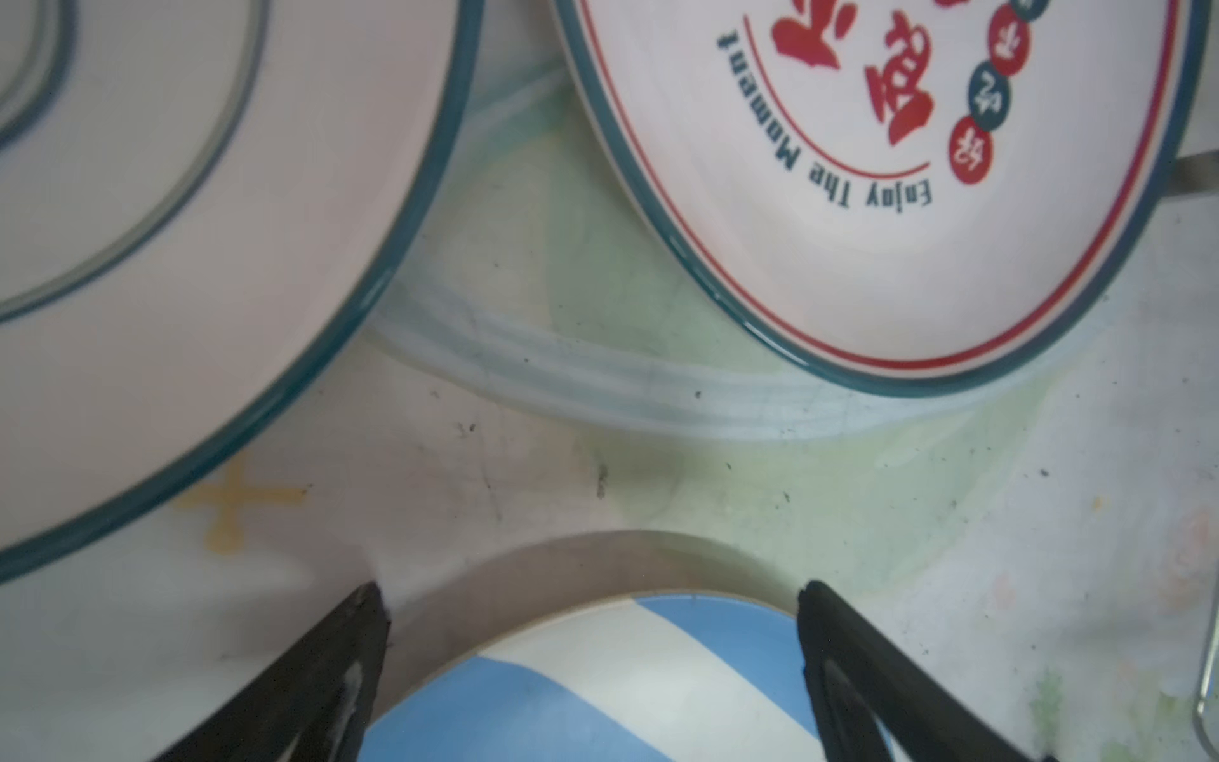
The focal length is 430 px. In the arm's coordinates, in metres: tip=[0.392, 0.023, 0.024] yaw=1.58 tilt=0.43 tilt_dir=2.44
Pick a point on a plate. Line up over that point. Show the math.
Plate: pixel (899, 194)
Spot straight below the gripper: (579, 566)
Gap right in the picture ~ 0.096 m
Gap up in the picture ~ 0.092 m
Picture right, in the arm's axes = (cos(yaw), sin(yaw)) = (cos(1.58), sin(1.58)) = (-0.009, 1.000)
Picture up, in the arm's axes = (-sin(yaw), cos(yaw)) = (-1.000, -0.009)
Move = gap right * picture right + gap up * picture up = 0.096 * (-0.009, 1.000) + 0.092 * (-1.000, -0.009) = (-0.093, 0.095) m
Goal = tip + move = (0.392, 0.023) + (-0.093, 0.095) = (0.299, 0.118) m
Distance to move = sqrt((-0.093)**2 + 0.095**2) = 0.133 m
Lined up before the move (within 0.02 m)? 0.133 >= 0.02, so no
